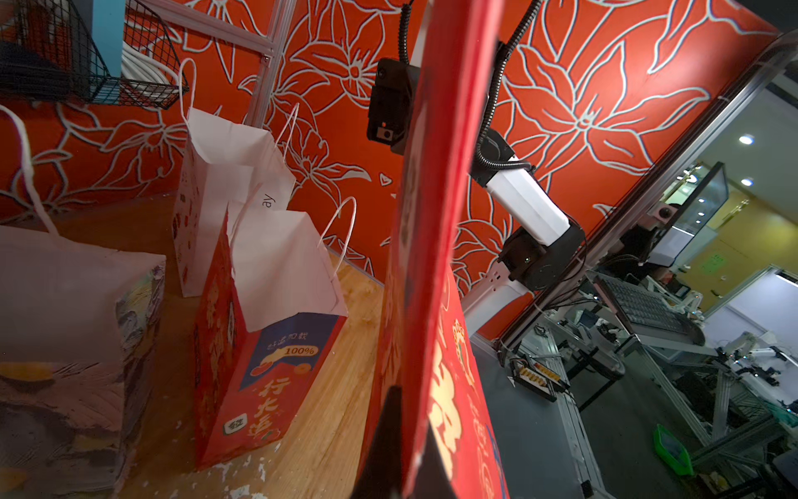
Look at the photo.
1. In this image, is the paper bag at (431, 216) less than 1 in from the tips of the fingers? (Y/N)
N
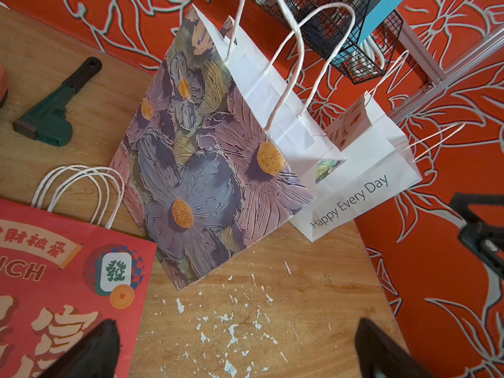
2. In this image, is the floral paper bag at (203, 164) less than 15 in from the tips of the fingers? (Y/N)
Y
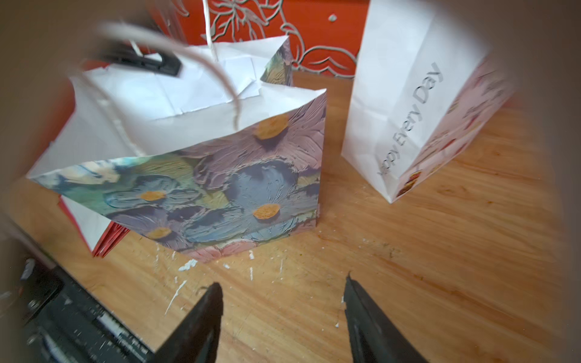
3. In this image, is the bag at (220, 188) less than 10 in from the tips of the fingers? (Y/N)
Y
